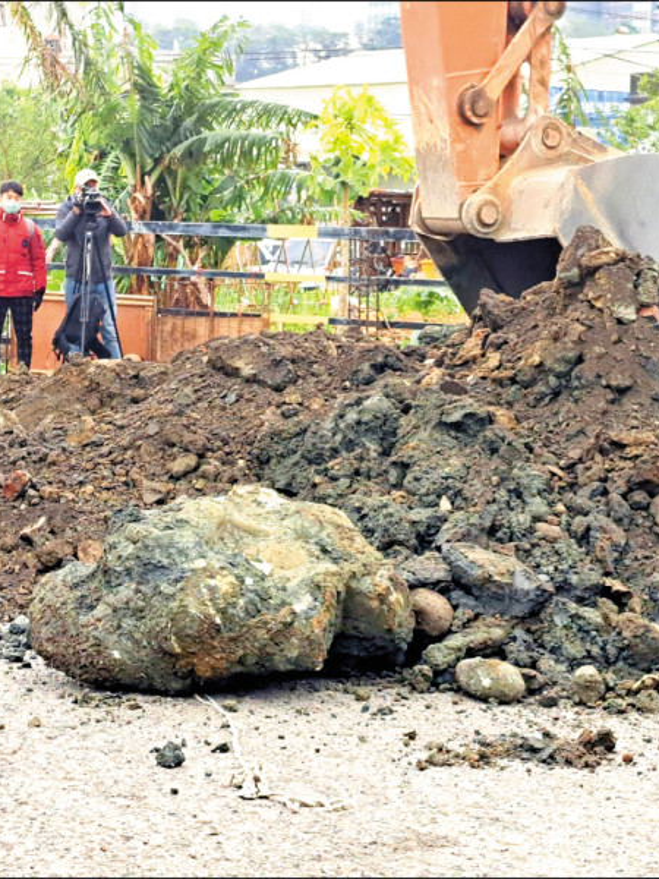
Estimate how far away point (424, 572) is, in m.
6.098
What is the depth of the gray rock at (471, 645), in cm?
582.8
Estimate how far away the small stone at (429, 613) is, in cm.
592.2
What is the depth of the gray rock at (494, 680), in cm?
559.0
